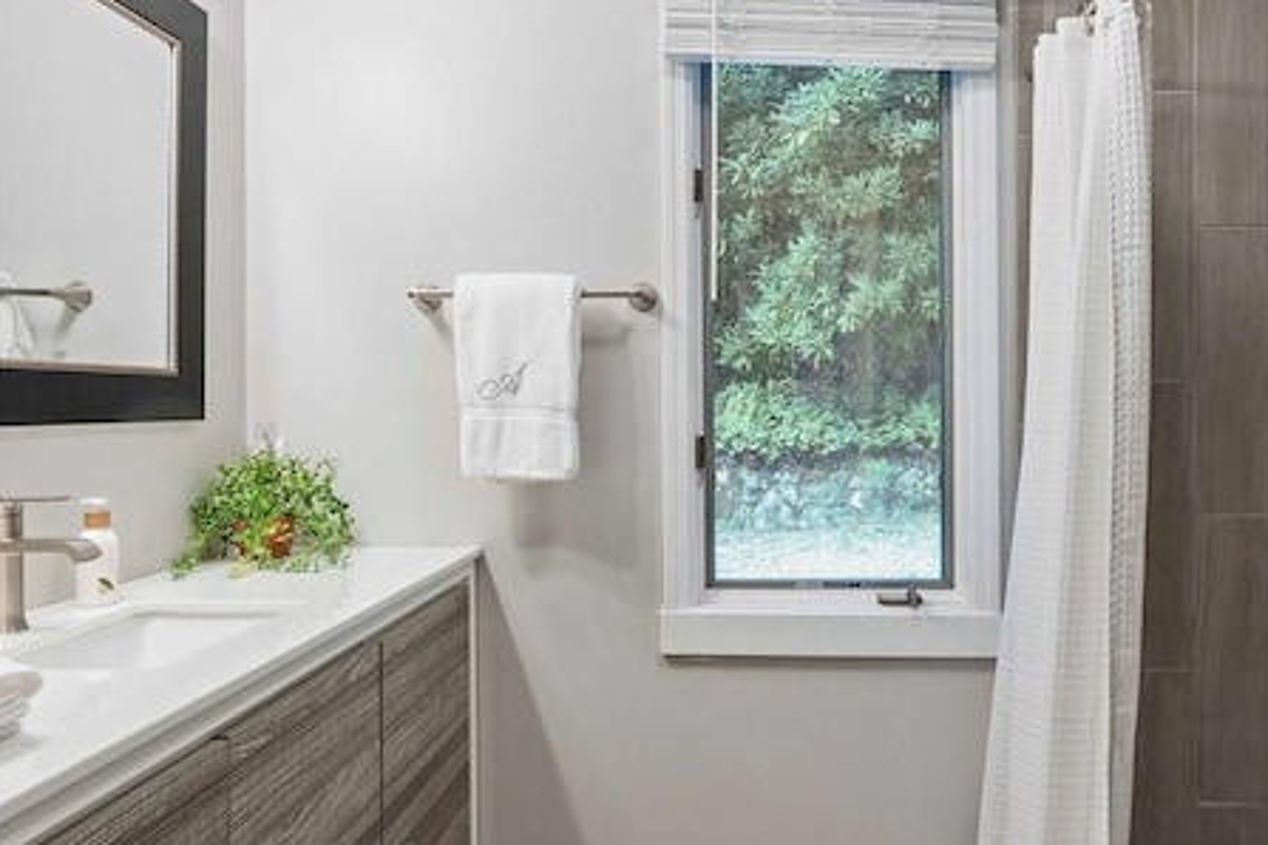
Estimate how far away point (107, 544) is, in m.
1.744
